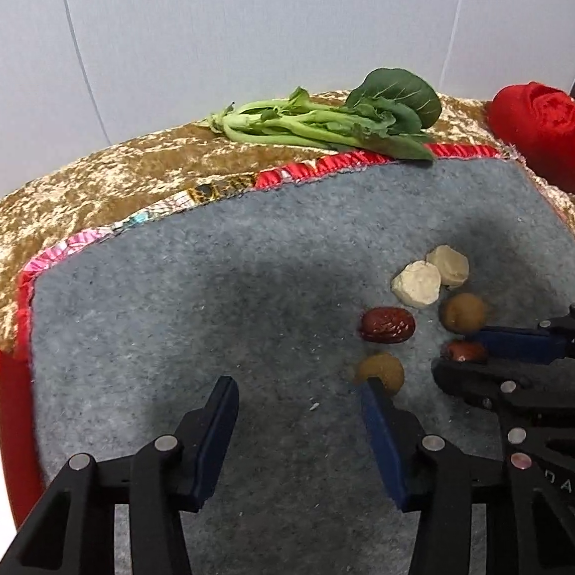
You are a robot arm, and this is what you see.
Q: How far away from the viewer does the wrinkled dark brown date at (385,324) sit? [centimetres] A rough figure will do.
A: about 14 cm
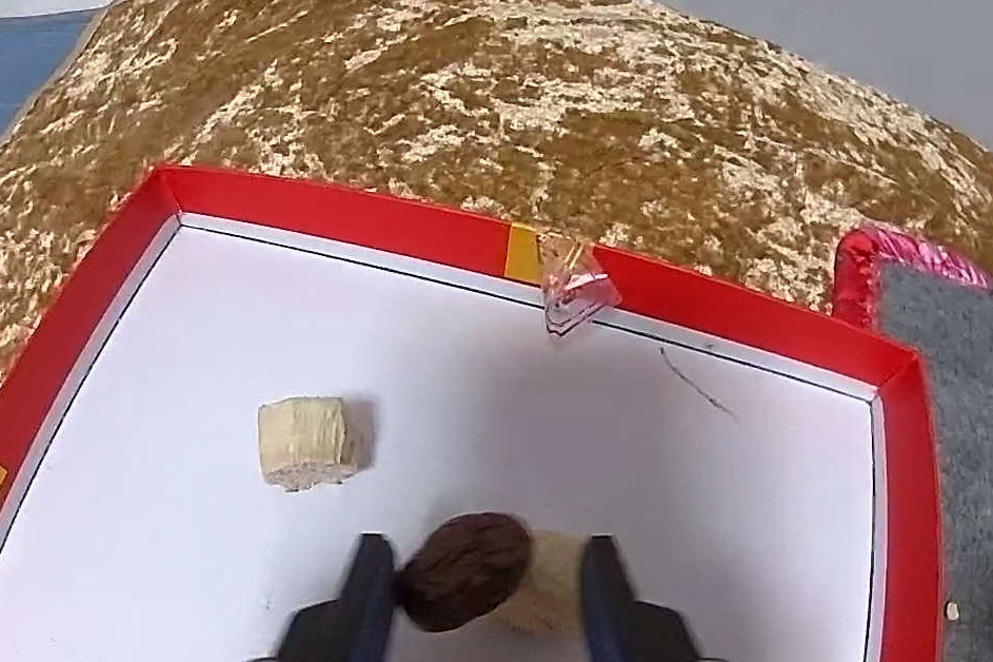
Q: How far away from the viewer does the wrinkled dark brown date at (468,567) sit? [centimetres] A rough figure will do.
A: about 11 cm
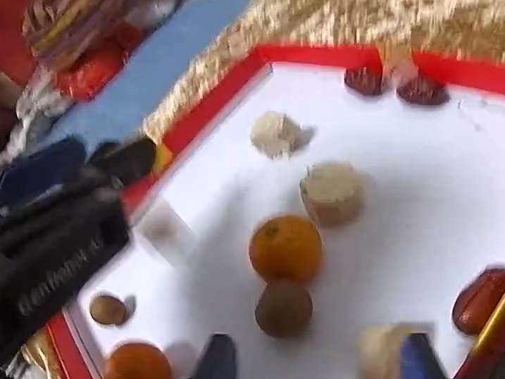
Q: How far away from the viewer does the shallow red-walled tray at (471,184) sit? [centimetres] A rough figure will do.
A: about 20 cm
